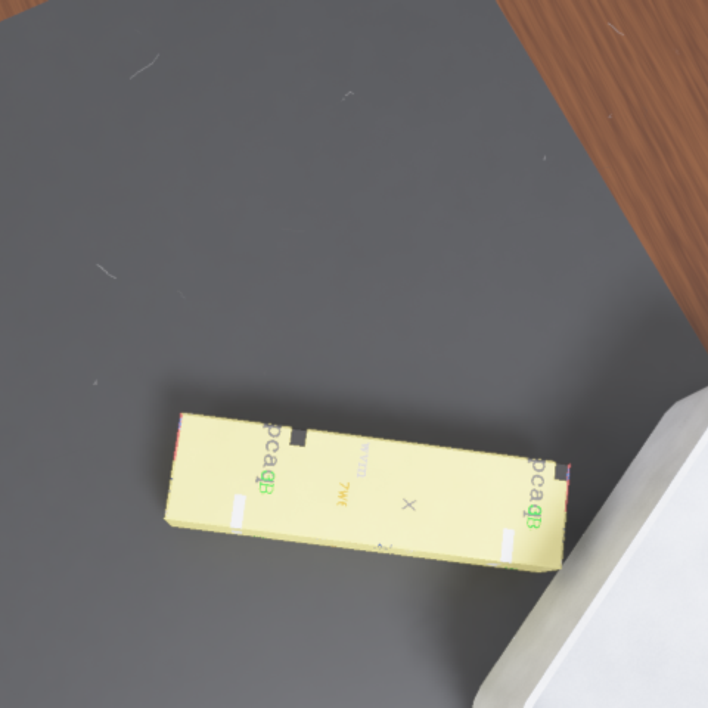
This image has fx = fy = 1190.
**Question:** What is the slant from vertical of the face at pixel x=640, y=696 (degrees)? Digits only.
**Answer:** 90

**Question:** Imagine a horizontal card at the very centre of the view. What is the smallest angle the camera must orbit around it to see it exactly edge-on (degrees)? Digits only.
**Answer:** 77

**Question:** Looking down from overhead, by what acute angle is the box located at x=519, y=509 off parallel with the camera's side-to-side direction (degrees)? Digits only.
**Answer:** 7

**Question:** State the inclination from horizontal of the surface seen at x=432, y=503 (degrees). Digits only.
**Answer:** 0

